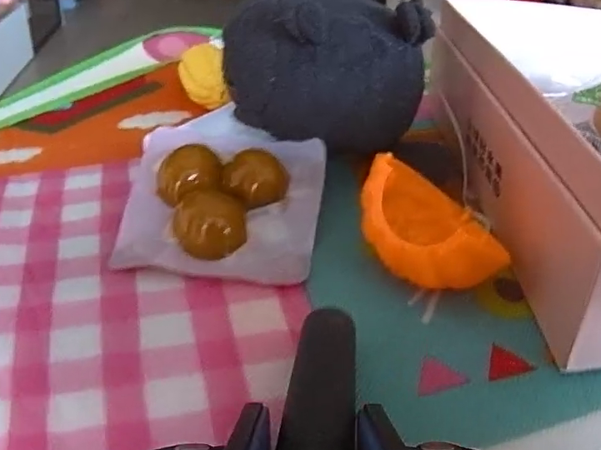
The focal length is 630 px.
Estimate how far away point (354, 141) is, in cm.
25.5
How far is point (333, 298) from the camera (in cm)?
21.8
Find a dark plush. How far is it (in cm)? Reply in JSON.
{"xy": [328, 65], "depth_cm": 23.0}
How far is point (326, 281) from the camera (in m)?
0.226
